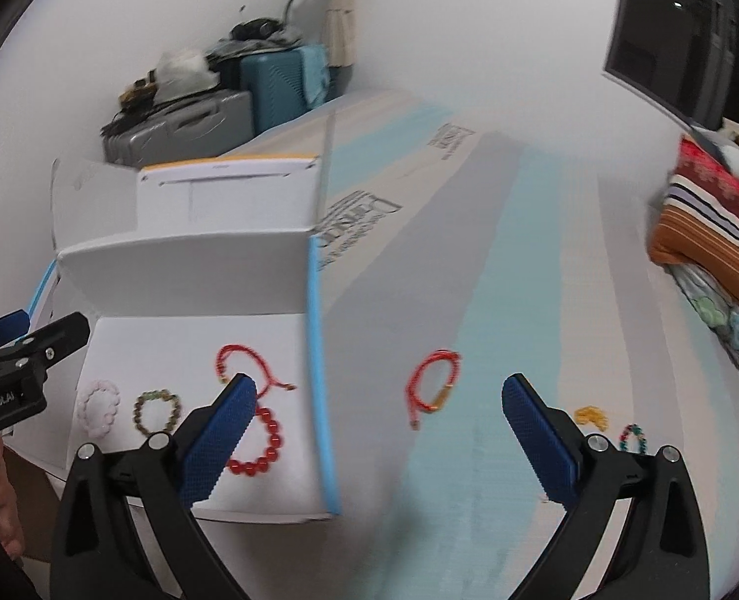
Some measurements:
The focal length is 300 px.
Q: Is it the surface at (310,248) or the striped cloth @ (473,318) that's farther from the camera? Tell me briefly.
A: The striped cloth @ (473,318), I'd say.
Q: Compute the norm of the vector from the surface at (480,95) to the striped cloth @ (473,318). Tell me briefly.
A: Best guess: 95.7 centimetres.
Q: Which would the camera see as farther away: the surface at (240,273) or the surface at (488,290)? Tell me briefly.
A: The surface at (488,290), by depth.
